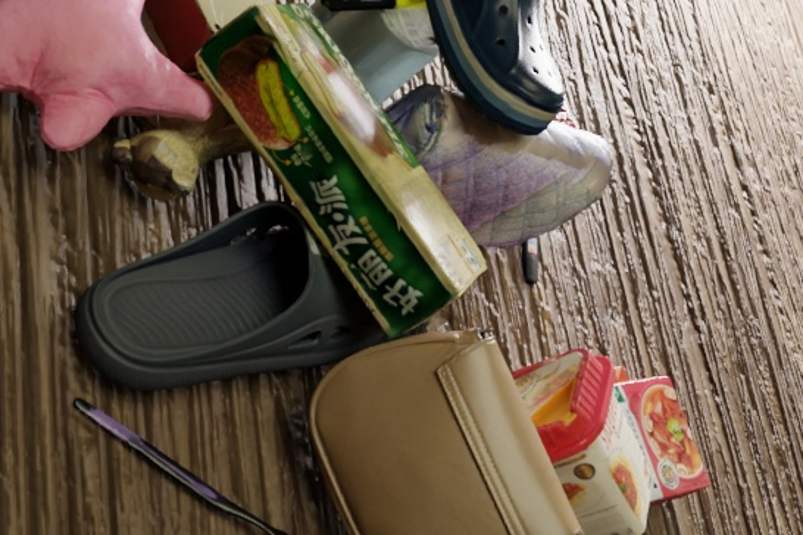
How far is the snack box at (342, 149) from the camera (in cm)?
94.6
